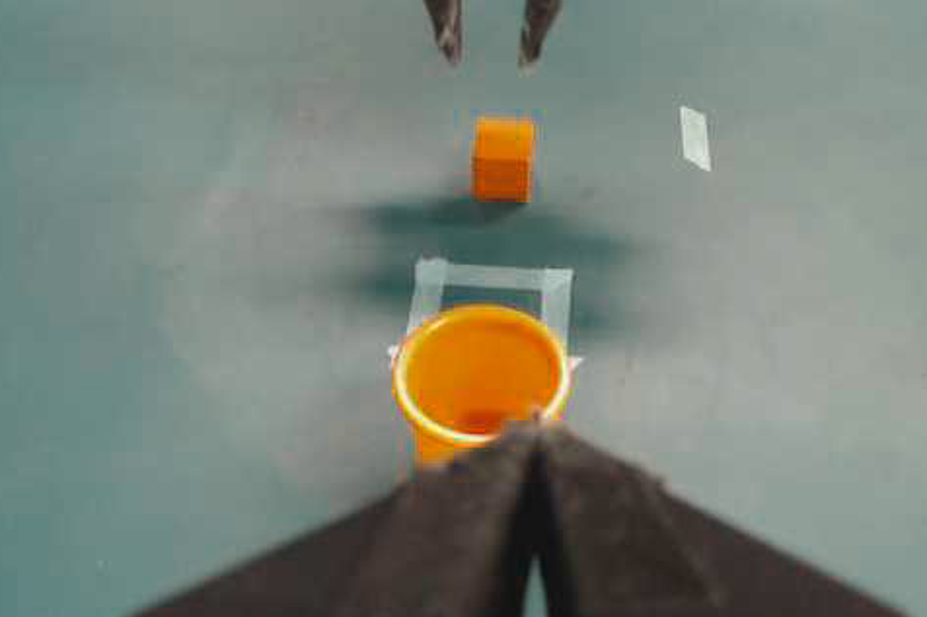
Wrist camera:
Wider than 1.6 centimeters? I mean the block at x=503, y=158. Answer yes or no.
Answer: Yes
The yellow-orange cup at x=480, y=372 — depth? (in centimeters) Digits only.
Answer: 45.8
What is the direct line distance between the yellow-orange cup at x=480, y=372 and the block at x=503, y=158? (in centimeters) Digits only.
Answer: 14.7
